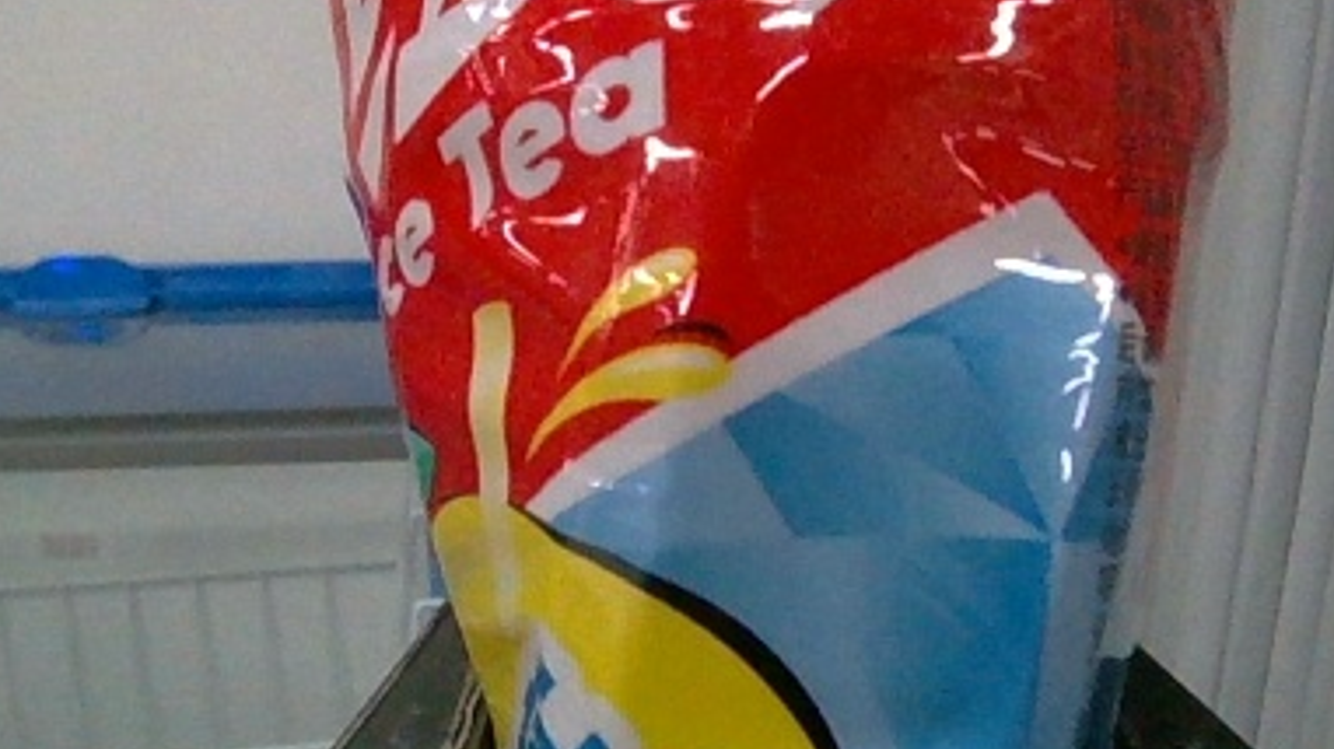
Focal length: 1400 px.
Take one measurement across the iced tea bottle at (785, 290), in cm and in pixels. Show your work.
Physical size ≈ 4.2 cm
Edge pixels: (379, 290), (1174, 290)
Size in pixels = 1174 - 379 = 795 px
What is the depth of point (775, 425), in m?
0.066
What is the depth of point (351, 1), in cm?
8.1
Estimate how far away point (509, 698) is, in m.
0.074
